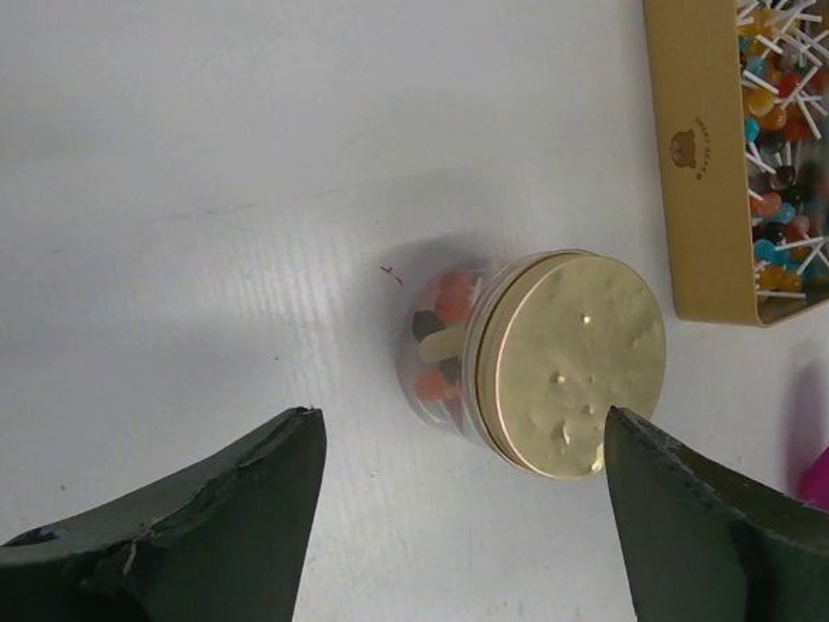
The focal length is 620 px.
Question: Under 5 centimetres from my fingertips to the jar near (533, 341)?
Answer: No.

